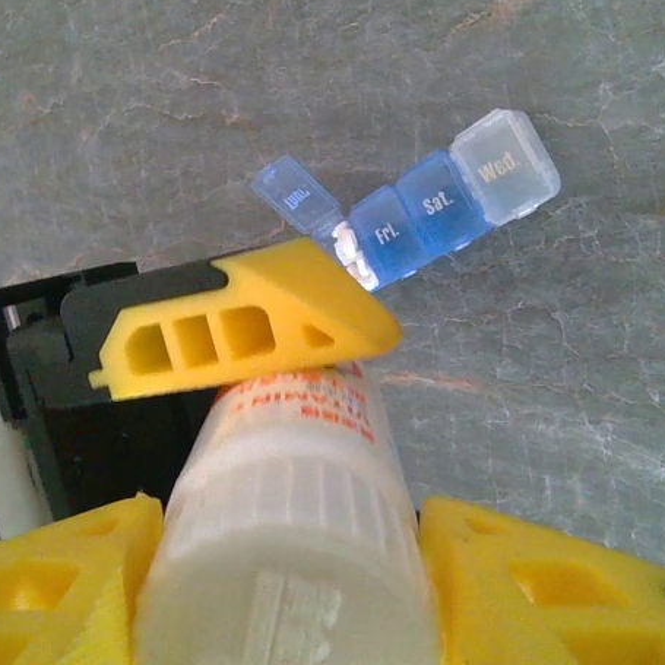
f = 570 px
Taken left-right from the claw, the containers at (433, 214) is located 2.3 inches right.
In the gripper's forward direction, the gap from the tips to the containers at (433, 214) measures 6.6 inches.
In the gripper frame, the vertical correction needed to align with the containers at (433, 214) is 0.1 inches up.
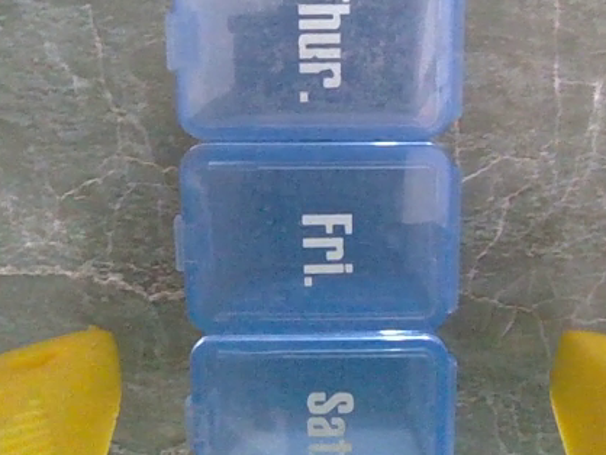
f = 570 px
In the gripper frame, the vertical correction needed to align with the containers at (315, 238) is 0.9 inches up.
